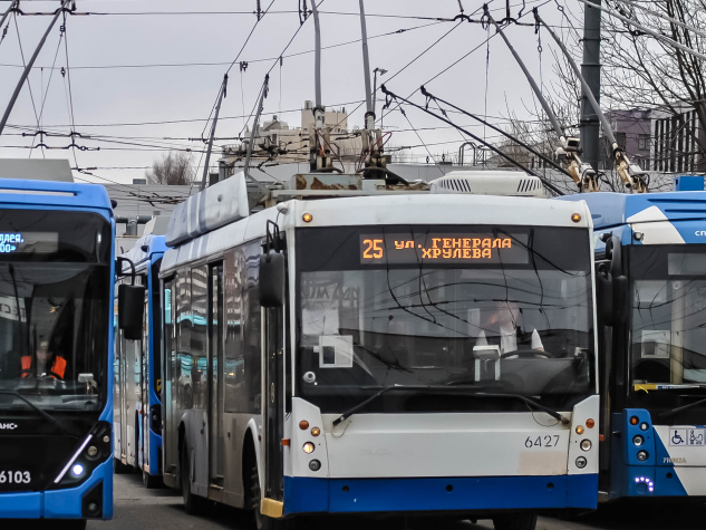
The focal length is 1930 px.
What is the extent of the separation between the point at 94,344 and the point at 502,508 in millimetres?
3349

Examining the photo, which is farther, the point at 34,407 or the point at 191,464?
the point at 191,464

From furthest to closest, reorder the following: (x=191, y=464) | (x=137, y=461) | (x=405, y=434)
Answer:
(x=137, y=461)
(x=191, y=464)
(x=405, y=434)

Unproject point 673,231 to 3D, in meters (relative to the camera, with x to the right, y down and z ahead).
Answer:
(2.73, -0.29, 16.62)

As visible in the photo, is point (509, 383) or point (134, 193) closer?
point (509, 383)

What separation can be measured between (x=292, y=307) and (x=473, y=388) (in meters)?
1.47

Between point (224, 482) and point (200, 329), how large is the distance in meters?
1.91

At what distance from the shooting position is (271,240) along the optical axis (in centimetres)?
1456

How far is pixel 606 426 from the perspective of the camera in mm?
16669

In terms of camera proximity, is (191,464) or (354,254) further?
(191,464)

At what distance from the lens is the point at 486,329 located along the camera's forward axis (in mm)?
14507

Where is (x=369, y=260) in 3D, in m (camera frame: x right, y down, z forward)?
(0.12, -0.03, 14.38)

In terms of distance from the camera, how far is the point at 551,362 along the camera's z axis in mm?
14566

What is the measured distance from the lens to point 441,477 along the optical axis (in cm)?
1421

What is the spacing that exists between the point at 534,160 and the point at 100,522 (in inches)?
1032

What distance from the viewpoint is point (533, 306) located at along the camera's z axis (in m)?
14.6

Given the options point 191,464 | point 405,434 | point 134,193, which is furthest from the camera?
point 134,193

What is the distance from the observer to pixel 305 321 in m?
14.2

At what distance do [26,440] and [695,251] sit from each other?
5988mm

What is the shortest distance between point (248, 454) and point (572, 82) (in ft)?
62.9

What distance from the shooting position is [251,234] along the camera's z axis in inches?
614

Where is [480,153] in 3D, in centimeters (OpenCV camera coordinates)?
(349, -306, 5312)

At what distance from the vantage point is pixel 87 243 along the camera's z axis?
15.0 meters
